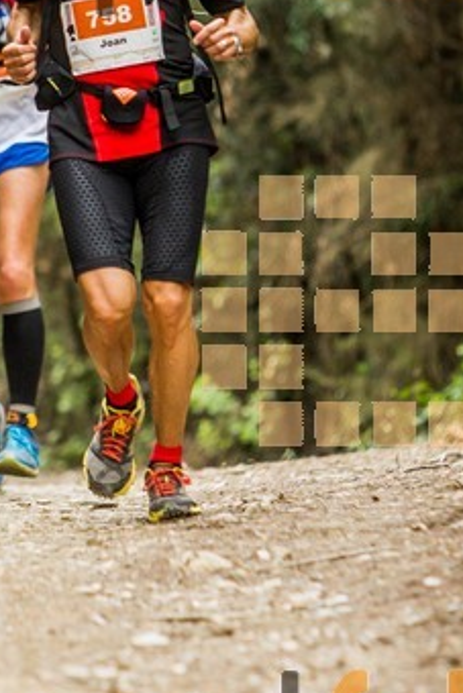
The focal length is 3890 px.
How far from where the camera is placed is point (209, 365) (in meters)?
29.8

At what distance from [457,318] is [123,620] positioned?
51.9ft

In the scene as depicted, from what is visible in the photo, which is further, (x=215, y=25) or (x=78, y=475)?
(x=78, y=475)

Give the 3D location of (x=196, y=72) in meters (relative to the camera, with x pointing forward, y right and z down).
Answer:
(13.63, -0.12, -0.96)

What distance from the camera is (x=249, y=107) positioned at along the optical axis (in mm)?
30228

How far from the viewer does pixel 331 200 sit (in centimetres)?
2828

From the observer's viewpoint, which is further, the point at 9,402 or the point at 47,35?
the point at 9,402

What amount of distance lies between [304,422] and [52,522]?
14.3 m

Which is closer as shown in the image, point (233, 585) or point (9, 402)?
point (233, 585)

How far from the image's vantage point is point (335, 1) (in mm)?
27868

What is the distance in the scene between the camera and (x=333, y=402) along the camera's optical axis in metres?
28.0

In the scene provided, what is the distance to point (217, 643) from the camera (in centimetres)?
1033

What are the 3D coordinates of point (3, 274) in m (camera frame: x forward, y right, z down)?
(16.05, -0.94, -0.30)

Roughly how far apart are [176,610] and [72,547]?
1.96m

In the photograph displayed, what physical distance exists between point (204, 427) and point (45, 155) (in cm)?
1317

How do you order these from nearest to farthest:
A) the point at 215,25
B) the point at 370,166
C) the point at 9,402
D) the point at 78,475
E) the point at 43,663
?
the point at 43,663
the point at 215,25
the point at 9,402
the point at 78,475
the point at 370,166

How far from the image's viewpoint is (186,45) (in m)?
13.6

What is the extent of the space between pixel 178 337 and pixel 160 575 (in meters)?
2.02

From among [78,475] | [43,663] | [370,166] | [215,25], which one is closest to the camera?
[43,663]

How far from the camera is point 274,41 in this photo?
1188 inches

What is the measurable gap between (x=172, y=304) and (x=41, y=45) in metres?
1.06

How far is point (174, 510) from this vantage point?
44.8 feet

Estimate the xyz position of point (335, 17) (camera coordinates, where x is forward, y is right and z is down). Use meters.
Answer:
(28.61, 0.77, -2.42)
